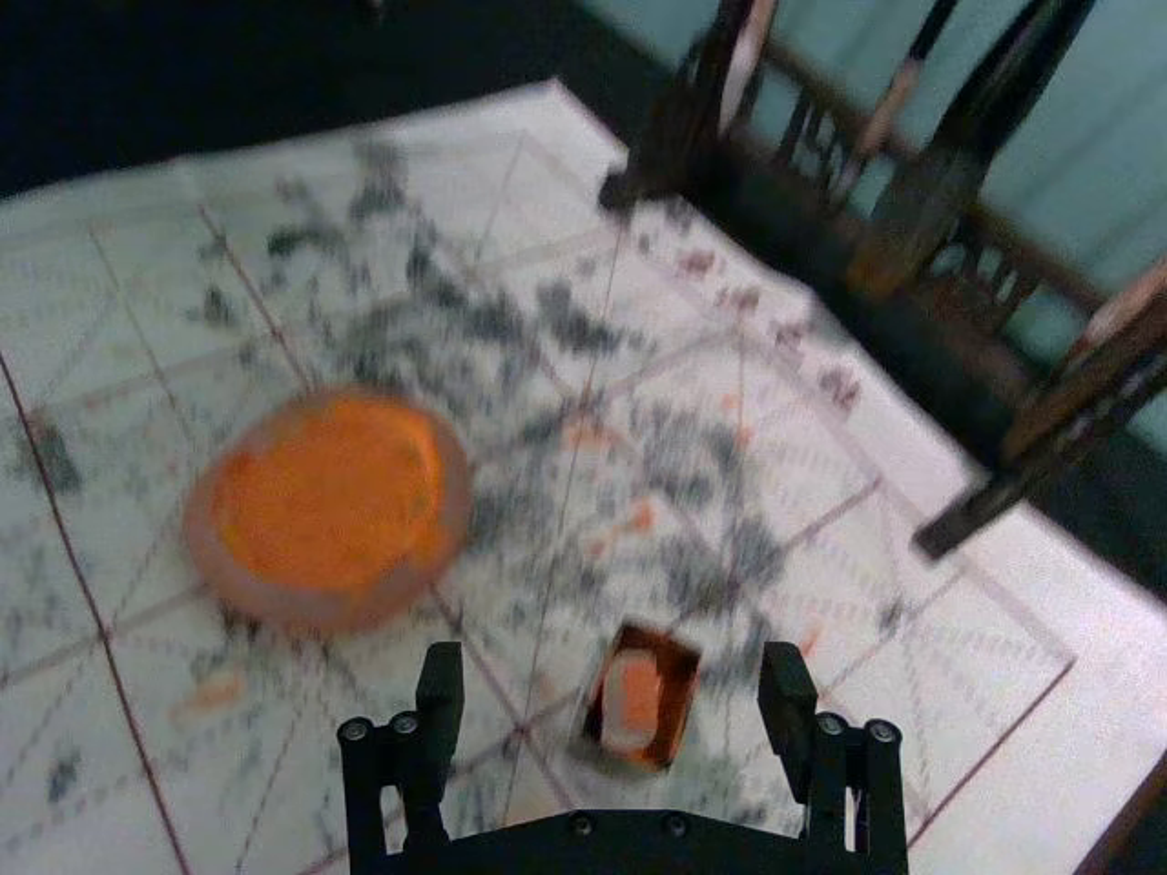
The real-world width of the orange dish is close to 9.9cm.
